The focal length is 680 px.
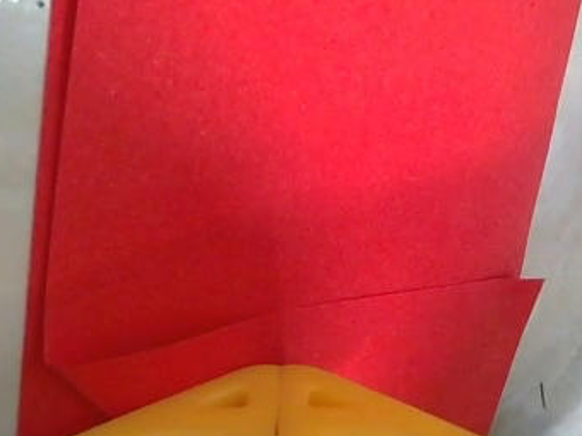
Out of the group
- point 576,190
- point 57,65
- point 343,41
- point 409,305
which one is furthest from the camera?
point 576,190

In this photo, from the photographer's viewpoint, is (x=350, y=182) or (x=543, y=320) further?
(x=543, y=320)

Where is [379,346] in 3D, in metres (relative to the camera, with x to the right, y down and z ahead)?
(0.014, 0.020, 0.110)

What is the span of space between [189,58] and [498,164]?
0.222 ft

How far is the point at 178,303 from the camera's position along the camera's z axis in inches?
3.20

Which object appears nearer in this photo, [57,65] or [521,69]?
[57,65]

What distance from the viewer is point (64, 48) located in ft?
0.20

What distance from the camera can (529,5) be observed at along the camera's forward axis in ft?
0.36

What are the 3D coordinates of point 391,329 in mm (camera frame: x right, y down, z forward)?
(16, 18, 111)

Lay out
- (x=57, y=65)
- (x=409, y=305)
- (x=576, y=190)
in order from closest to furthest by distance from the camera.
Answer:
(x=57, y=65), (x=409, y=305), (x=576, y=190)

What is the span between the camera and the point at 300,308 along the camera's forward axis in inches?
3.75

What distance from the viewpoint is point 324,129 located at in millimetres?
88

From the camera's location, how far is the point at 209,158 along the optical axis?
0.254ft

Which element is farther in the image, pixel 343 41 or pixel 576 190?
pixel 576 190

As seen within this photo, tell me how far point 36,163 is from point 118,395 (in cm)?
3.0

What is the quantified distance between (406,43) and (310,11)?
0.063ft

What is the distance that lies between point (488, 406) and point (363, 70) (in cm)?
8.5

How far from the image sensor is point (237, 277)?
0.282 ft

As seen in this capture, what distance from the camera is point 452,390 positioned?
0.13 m

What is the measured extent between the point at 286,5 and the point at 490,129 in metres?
0.05

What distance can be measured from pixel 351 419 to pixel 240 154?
32 mm

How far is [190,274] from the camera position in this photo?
0.266ft

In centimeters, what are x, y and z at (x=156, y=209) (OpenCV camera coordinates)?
(-1.5, -0.1, 7.5)
